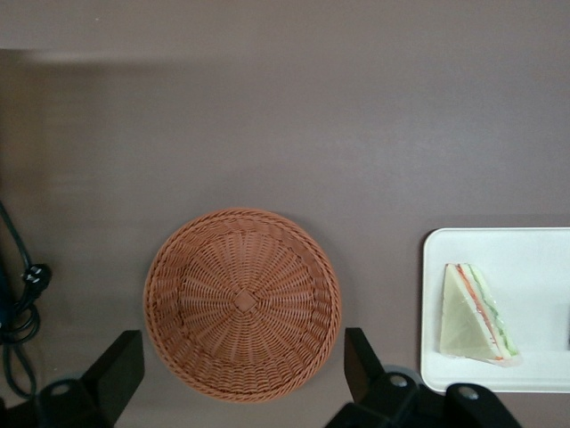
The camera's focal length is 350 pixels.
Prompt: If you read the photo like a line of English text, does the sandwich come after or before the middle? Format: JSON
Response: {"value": "after"}

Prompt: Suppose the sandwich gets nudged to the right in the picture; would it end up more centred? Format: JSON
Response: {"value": "no"}

